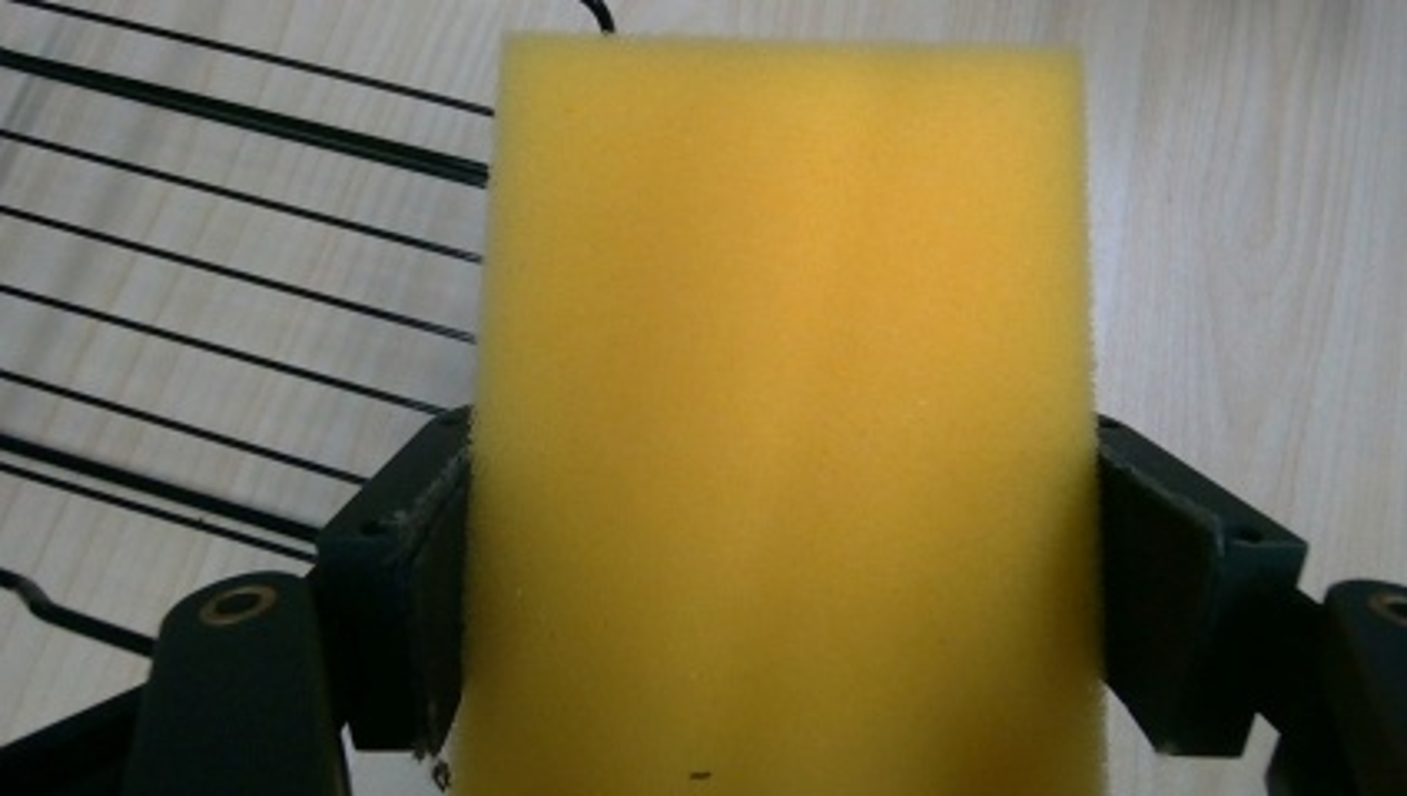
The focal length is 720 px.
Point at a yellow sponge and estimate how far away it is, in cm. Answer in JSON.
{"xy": [784, 611], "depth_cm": 7.3}
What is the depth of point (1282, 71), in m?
0.203
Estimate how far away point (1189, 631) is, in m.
0.068
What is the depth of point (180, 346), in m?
0.191
